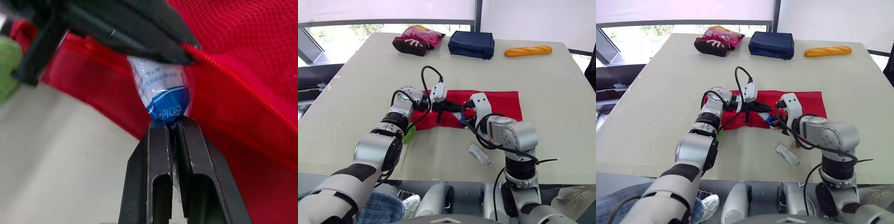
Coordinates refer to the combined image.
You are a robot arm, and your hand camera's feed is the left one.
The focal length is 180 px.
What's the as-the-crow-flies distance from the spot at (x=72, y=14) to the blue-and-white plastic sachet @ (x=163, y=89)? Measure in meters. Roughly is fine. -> Roughly 0.06 meters.
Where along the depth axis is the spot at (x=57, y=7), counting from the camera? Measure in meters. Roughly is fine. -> I'd estimate 0.09 meters.
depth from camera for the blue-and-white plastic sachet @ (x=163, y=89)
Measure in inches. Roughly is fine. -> That's 3 inches.
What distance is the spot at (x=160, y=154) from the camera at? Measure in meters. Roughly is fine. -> Estimated at 0.06 meters.
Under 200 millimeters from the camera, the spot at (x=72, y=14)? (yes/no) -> Yes.
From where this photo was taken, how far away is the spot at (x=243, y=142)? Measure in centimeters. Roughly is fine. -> Roughly 11 centimeters.
